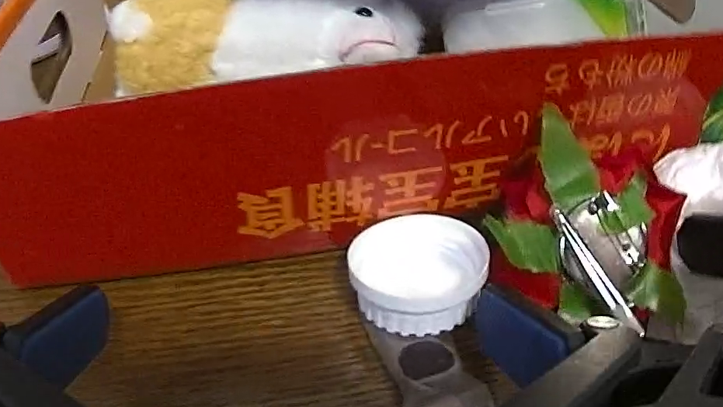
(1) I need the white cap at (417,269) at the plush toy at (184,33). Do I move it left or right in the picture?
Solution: Left
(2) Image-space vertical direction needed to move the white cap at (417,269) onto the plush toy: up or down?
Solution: Up
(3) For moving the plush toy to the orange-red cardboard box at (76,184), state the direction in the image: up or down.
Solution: Down
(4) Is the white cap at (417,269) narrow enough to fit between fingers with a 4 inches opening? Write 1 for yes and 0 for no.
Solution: 1
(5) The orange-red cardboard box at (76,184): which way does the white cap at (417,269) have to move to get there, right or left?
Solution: Left
